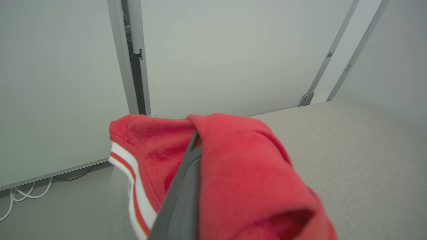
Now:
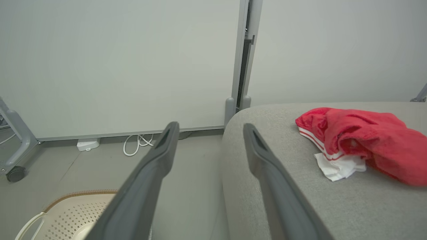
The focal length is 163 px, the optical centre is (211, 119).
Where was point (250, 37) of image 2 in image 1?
[136, 51]
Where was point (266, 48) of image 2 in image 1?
[159, 63]
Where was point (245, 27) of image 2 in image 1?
[125, 40]
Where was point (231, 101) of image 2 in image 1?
hidden
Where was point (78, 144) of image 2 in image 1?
out of view
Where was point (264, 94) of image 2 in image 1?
[171, 111]
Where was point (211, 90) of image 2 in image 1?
[99, 117]
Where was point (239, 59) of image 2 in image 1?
[126, 78]
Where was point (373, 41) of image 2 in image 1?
[269, 50]
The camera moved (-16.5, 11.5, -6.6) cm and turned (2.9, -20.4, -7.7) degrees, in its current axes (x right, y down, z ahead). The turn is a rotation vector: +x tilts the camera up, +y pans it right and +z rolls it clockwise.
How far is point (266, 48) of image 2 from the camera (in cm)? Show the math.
Match in image 1: (159, 63)
Lens distortion: small
Corrected for the turn = (159, 63) rotated by (-2.9, 20.4, 7.7) degrees = (226, 72)
Disparity in x = 226 - 266 = -40 px
Pixels from centre = 226 - 211 = 15 px
Depth = (focal length * move right - pixels from centre * move ahead) / disparity = (163 * (-16.5) - 15 * (-6.6)) / (-40) = (-2689.5 - (-99)) / (-40) = -2590.5 / (-40) = 64.8 cm
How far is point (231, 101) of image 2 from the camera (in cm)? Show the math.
Match in image 1: hidden, so can't triangulate
Depth: about 74.8 cm
